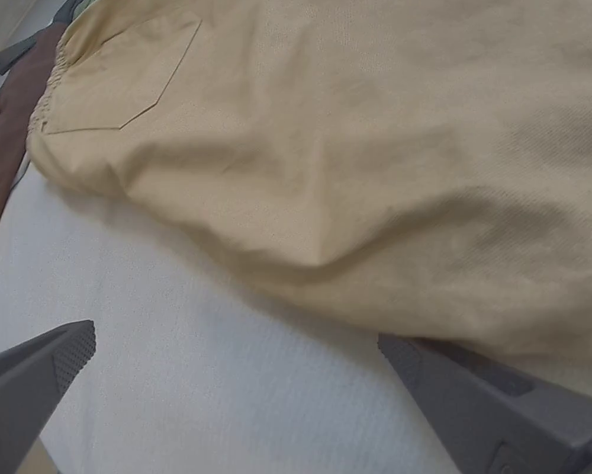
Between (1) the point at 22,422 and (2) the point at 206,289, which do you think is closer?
(1) the point at 22,422

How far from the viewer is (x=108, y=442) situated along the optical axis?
0.14 m

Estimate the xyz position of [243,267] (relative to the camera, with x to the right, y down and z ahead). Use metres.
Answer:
(-0.019, 0.012, 0.115)

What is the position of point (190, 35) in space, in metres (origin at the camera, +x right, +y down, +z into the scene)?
(-0.074, -0.146, 0.183)

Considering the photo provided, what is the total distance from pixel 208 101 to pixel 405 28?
0.345 feet

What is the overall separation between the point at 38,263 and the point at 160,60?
0.21 m

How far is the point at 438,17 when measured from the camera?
4.51 inches

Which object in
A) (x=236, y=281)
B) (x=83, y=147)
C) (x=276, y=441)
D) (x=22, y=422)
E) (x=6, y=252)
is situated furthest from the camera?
(x=6, y=252)

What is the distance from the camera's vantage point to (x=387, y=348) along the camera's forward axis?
0.321 feet

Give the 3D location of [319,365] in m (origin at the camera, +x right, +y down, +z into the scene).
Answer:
(0.009, 0.046, 0.109)

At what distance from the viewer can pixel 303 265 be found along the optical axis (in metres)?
0.10

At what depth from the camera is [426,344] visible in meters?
0.08

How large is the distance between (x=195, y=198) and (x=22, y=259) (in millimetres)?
267

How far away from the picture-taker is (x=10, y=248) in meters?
0.27

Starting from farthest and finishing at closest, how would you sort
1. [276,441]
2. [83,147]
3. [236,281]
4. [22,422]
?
[83,147] > [236,281] > [276,441] > [22,422]

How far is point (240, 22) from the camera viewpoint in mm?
162

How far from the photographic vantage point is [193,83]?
0.521 feet

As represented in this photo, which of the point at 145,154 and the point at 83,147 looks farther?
the point at 83,147

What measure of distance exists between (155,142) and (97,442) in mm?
177

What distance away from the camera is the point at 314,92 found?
0.449 ft

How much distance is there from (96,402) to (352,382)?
5.85 inches

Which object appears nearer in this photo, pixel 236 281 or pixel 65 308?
pixel 236 281

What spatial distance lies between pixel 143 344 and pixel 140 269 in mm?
42
